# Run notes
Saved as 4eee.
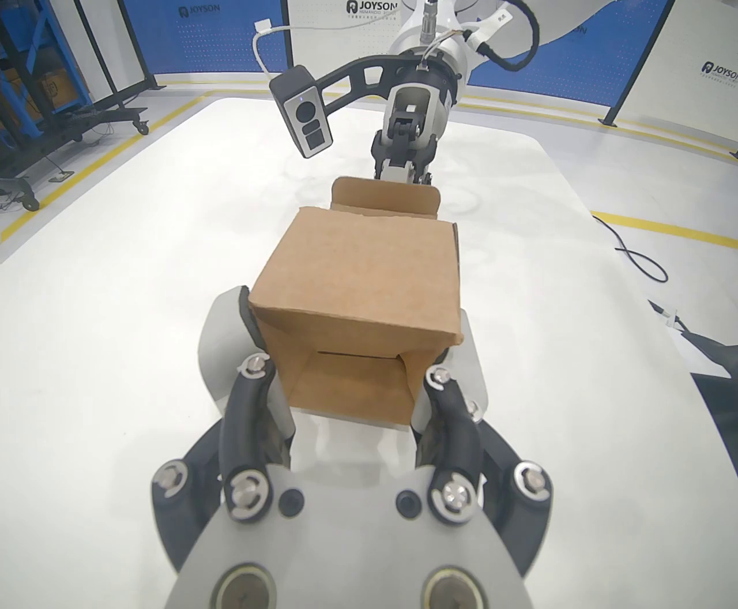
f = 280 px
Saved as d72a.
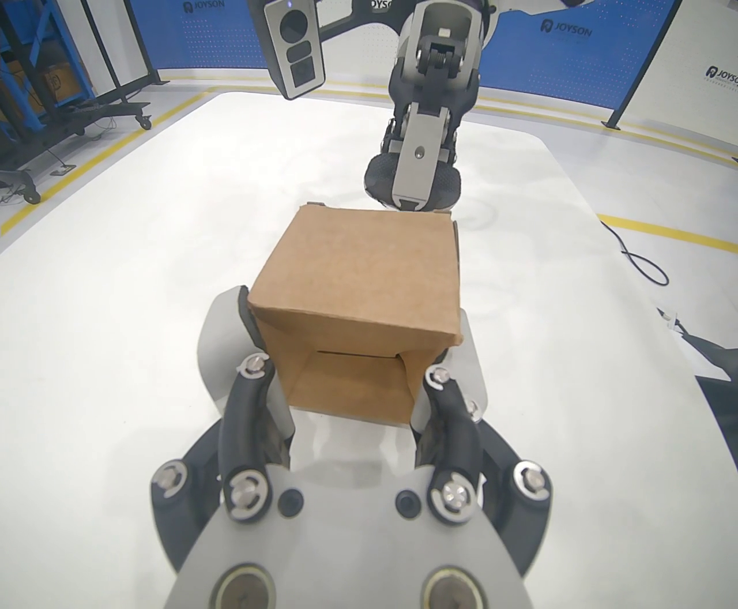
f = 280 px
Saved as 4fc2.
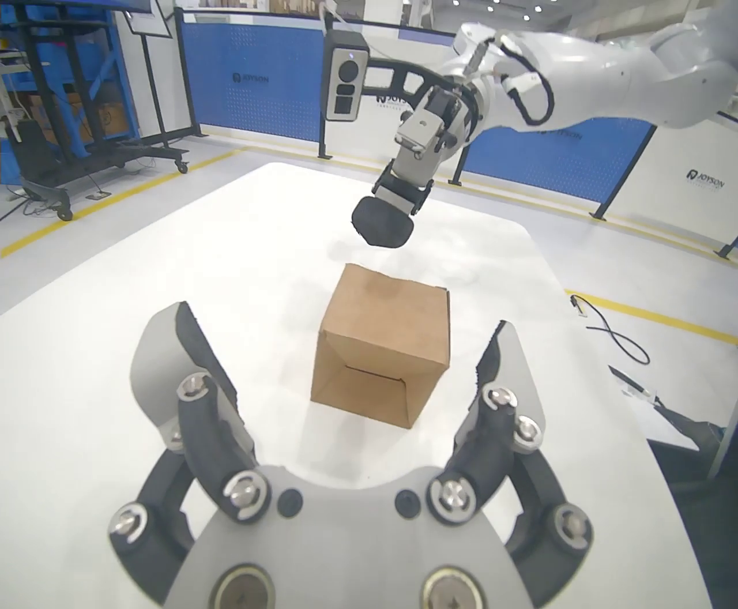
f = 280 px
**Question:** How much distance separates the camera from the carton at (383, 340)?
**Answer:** 16.3 cm.

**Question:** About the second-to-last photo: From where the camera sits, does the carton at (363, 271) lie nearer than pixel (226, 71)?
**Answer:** Yes.

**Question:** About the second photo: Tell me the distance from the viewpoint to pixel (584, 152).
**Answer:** 189.2 cm.

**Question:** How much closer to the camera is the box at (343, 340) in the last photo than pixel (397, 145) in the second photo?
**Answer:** 2.5 cm.

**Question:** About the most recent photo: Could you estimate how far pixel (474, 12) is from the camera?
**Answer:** 260.4 cm.

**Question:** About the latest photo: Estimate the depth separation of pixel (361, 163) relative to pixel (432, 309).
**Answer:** 275.0 cm.

